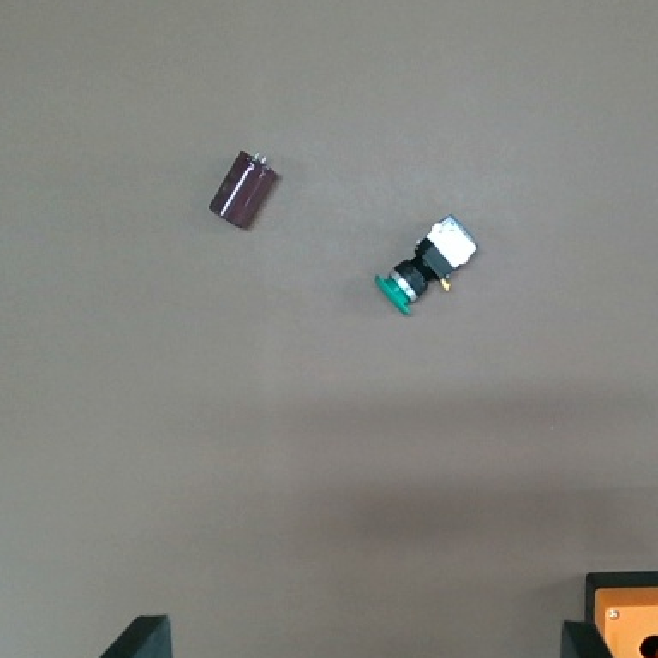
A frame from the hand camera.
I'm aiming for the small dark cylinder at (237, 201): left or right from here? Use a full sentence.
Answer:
Measured against the claw, the small dark cylinder at (237, 201) lies left.
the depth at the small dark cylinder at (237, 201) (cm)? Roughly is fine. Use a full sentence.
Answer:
The camera is separated from the small dark cylinder at (237, 201) by 50 cm.
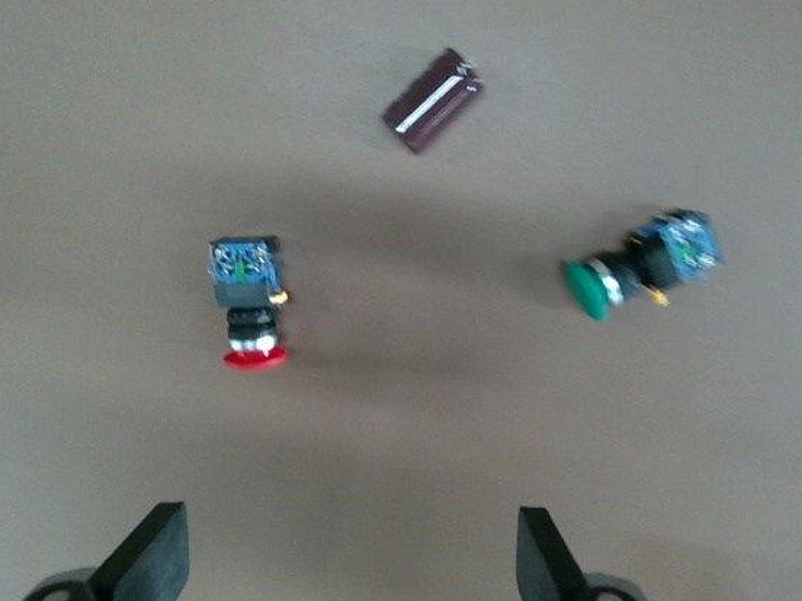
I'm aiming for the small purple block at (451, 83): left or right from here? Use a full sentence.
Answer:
Measured against the claw, the small purple block at (451, 83) lies right.
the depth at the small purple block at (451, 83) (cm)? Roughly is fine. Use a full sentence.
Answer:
The camera is separated from the small purple block at (451, 83) by 30 cm.
